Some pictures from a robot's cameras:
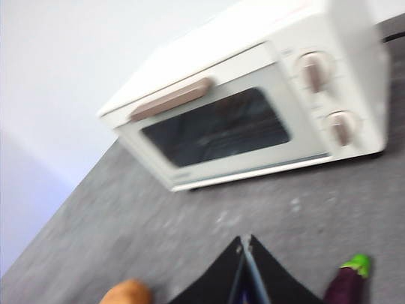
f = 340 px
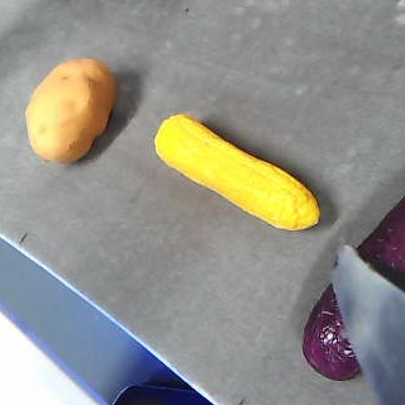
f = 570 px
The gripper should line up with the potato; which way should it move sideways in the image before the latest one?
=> left
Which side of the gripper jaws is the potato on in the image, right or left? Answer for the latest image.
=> left
